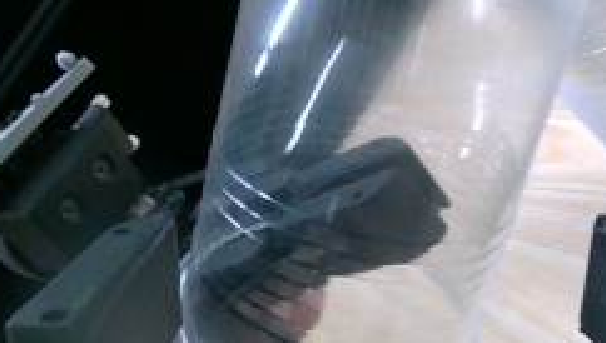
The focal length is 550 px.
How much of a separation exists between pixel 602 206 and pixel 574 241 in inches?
0.80

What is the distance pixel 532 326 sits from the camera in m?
0.239

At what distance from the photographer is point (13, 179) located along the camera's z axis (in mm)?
172

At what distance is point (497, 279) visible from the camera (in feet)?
0.902

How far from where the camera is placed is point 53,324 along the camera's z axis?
0.065 meters

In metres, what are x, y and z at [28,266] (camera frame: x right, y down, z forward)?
(-0.084, 0.029, 0.169)

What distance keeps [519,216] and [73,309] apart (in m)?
0.263

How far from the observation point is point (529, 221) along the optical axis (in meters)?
0.279

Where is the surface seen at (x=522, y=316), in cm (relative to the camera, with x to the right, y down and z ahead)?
(10.4, 6.9, 24.7)

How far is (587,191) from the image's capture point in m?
0.258

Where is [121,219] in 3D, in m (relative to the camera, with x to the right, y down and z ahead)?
(-0.062, 0.017, 0.191)

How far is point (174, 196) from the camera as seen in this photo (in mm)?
203

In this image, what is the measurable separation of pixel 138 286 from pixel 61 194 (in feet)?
0.334

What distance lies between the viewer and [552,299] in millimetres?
239

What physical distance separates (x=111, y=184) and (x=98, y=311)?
0.407 feet

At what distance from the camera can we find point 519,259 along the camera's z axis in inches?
10.60
